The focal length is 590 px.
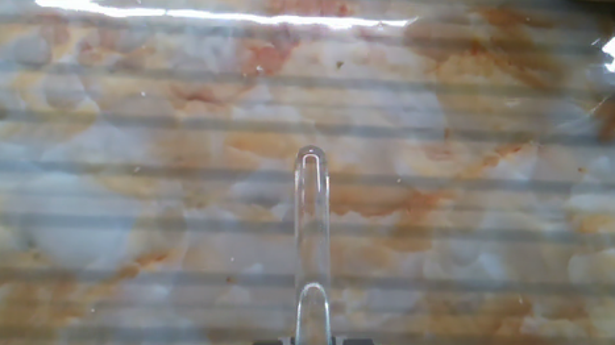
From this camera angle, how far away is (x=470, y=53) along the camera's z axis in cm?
49.6

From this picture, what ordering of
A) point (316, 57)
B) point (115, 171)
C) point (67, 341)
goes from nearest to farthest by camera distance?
point (67, 341), point (115, 171), point (316, 57)

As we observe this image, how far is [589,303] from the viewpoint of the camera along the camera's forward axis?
44.9 cm

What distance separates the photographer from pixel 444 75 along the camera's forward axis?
0.490 metres

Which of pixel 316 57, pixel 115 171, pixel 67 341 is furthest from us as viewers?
pixel 316 57

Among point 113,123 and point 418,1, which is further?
point 418,1

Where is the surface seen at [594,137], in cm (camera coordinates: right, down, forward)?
(23.5, -2.8, 48.3)

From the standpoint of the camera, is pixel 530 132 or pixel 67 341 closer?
pixel 67 341

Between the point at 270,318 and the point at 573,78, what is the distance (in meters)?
0.316

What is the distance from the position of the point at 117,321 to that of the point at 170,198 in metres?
0.096

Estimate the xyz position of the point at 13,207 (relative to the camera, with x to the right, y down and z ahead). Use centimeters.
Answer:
(-21.6, 2.6, 44.6)

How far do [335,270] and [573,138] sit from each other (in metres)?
0.223

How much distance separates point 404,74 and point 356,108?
5.1 centimetres

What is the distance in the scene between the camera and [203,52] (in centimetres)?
48.4

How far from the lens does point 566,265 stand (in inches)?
17.94

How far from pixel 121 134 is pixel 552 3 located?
1.233 ft

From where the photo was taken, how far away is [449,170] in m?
0.470

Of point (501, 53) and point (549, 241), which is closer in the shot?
point (549, 241)

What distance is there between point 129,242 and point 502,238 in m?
0.283

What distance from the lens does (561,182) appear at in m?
0.472

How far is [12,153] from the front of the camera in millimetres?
456

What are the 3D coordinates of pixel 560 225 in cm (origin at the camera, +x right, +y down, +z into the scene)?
(19.9, 4.2, 46.3)

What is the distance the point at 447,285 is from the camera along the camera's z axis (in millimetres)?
447
